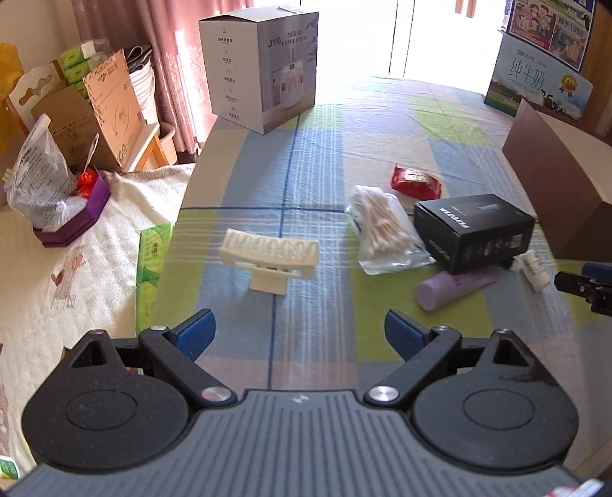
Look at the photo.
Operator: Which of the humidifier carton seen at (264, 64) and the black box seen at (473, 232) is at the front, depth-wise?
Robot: It's the black box.
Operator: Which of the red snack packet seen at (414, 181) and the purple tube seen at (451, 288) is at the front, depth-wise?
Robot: It's the purple tube.
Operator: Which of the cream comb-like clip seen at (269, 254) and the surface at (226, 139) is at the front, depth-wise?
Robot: It's the cream comb-like clip seen at (269, 254).
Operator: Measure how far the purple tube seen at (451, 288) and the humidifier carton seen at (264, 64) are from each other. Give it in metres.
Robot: Straight line: 0.355 m.
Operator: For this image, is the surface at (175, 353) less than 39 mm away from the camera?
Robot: nope
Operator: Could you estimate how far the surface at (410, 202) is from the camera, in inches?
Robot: 13.3 in.
